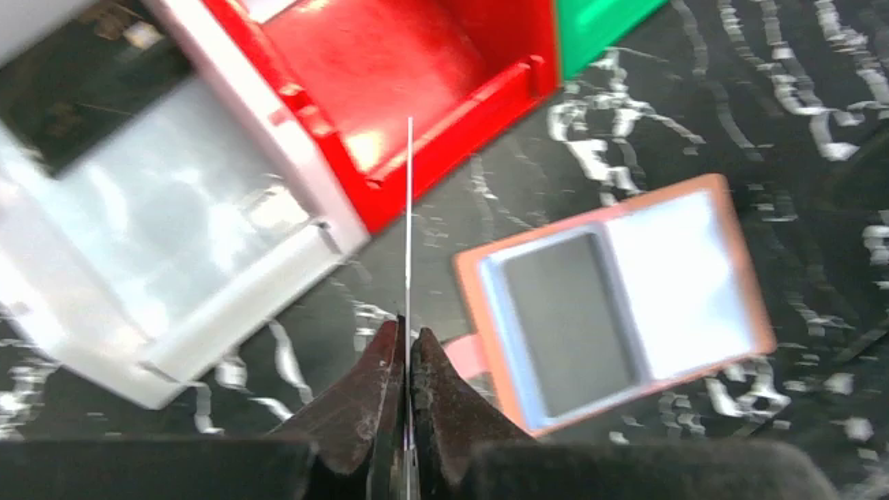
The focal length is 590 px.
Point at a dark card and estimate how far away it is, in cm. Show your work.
Location: (67, 92)
Edges: (51, 33), (120, 126)
Size in pixels = sqrt((120 - 51)**2 + (126 - 33)**2) = 116 px
Actual size ~ 5.2 cm
Depth = focal length * actual size / size in pixels = 590 * 5.2 / 116 = 26.4 cm
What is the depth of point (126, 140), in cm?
27.8
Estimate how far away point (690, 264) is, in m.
0.32
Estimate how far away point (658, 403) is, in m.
0.33
